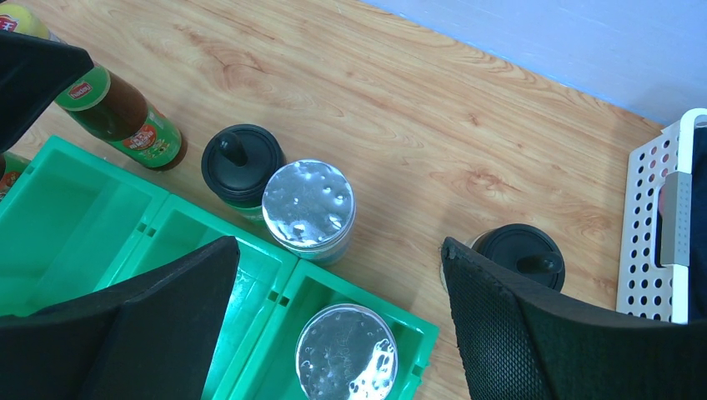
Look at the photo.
how far is the black-knobbed bottle near column 242, row 163 from the white basket near column 642, row 250 in real life
(1) 0.791 m
(2) 1.722 m
(3) 0.363 m
Answer:
(3)
Give the depth of the black-knobbed bottle near column 242, row 163 relative to the camera.
(1) 0.263 m
(2) 0.500 m
Answer:
(1)
Q: distance between the point at column 113, row 193 and the point at column 243, row 18?
(1) 0.430 m
(2) 0.741 m
(3) 0.250 m
(4) 0.145 m
Answer:
(3)
Is the point at column 114, row 240 farther from the camera than the point at column 243, row 18?
(1) Yes
(2) No
Answer:
(2)
